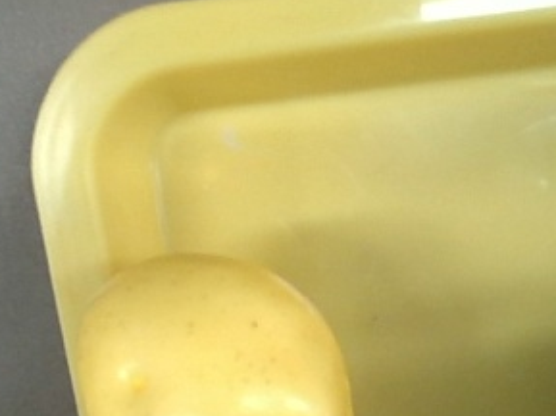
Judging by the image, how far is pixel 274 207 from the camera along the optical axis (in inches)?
8.19

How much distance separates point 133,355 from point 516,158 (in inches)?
4.87

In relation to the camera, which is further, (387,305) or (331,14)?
(387,305)

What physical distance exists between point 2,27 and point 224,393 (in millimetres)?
124

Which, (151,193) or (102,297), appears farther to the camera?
(151,193)

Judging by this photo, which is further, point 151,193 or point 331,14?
point 151,193

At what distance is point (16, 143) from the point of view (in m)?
0.206

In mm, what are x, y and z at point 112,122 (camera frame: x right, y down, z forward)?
(-41, -21, 190)

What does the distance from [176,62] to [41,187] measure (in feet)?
0.150

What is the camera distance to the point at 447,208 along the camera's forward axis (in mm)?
208

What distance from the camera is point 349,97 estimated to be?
204mm

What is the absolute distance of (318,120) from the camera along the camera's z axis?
205 millimetres

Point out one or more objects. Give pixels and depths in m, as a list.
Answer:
- tray [530, 268]: 0.210 m

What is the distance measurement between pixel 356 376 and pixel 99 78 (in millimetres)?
108

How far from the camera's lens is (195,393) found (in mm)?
132

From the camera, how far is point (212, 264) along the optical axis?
151 mm

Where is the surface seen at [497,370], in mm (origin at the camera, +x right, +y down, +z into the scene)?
(64, 48, 213)

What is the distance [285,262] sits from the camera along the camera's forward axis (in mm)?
210
